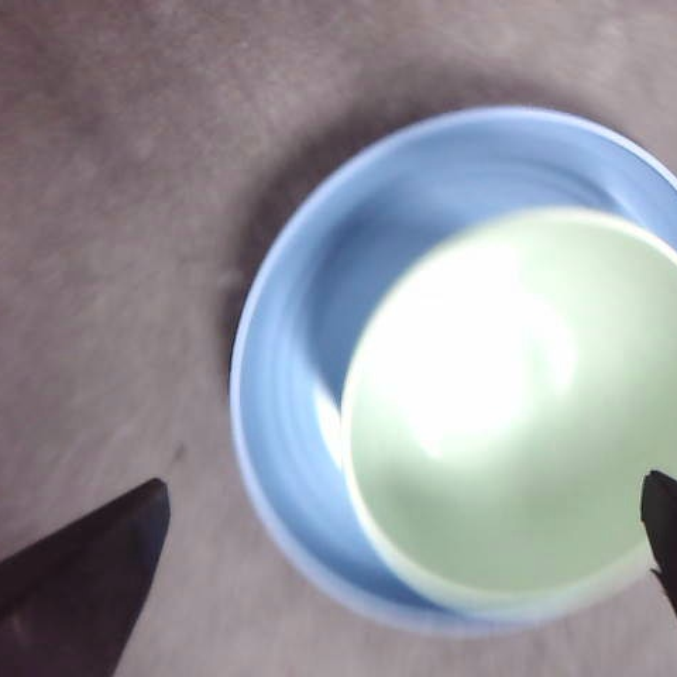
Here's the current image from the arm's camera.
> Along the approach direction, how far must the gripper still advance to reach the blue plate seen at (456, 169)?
About 0.136 m.
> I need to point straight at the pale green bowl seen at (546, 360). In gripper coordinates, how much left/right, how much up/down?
Right: 0.054 m and down: 0.027 m.
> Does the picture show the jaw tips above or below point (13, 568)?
Above.
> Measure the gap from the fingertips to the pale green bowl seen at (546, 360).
About 0.146 m.
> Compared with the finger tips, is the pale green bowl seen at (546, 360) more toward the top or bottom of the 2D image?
Top.
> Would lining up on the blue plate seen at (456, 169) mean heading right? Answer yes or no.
Yes.
